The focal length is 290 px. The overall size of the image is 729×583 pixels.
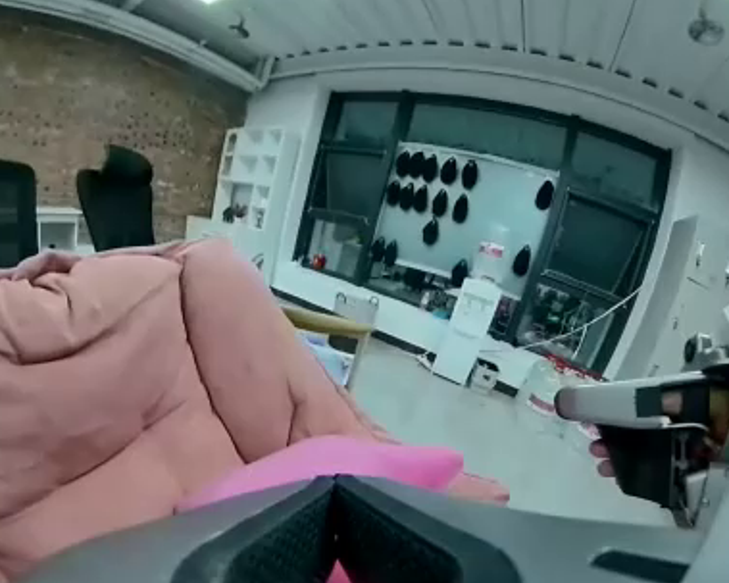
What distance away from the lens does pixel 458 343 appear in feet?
7.55

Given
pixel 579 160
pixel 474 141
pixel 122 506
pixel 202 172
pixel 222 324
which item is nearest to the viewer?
pixel 122 506

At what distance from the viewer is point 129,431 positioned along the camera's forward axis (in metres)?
0.25

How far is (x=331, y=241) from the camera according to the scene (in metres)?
3.48

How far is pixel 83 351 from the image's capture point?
0.21 metres

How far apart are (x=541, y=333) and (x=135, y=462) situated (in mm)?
3065

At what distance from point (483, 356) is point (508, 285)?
29.00 inches

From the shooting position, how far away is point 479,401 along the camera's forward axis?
6.990ft

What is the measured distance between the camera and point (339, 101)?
3288 mm

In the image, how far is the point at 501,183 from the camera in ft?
8.80

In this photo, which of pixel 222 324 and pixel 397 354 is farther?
pixel 397 354

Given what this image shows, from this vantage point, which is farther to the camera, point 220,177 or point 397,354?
point 220,177

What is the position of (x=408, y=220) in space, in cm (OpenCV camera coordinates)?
(47.0, -75.5, 308.2)

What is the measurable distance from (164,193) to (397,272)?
2825 mm

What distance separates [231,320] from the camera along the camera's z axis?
41.1cm

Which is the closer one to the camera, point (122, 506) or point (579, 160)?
point (122, 506)

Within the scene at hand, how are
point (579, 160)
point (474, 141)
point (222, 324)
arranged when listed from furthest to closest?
point (474, 141), point (579, 160), point (222, 324)

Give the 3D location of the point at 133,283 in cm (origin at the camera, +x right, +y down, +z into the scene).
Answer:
(-27.2, -1.7, 28.7)

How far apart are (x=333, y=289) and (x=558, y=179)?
8.117 ft

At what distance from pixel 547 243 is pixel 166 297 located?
2956 millimetres

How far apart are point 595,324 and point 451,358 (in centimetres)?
148.1

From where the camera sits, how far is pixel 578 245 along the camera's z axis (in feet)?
7.92

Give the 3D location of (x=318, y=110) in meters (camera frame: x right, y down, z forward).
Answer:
(-0.495, -2.128, 3.156)
